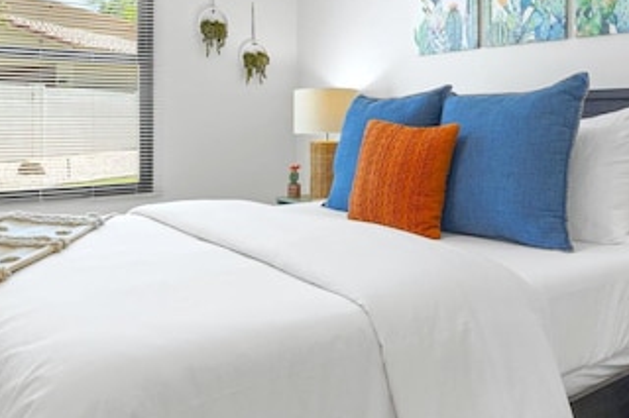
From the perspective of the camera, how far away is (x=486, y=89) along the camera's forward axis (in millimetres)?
2928

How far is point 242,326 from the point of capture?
121 centimetres

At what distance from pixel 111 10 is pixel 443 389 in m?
2.96

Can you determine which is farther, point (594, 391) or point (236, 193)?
point (236, 193)

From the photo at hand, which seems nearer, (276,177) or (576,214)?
(576,214)

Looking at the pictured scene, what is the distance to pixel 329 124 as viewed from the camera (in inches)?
139

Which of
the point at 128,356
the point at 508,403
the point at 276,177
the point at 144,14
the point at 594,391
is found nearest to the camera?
the point at 128,356

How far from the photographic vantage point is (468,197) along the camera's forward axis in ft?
7.07

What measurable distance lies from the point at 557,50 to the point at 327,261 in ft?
5.60

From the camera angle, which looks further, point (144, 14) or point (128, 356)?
point (144, 14)

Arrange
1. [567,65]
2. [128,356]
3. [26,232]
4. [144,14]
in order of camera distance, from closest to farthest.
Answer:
1. [128,356]
2. [26,232]
3. [567,65]
4. [144,14]

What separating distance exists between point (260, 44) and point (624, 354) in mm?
2917

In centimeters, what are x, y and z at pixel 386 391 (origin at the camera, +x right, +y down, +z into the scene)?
(14, 35, 129)

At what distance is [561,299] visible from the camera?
1653 mm

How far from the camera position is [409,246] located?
5.32 feet

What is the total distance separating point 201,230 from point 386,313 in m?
0.87

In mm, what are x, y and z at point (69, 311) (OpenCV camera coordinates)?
(-491, 200, 1299)

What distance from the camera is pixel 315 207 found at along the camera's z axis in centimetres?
283

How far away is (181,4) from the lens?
12.1 ft

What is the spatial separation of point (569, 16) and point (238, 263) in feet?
5.98

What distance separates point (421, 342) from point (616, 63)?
5.61 feet

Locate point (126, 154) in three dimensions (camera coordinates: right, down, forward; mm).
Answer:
(-1081, -325, 3622)

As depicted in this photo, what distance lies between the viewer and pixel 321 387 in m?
1.22
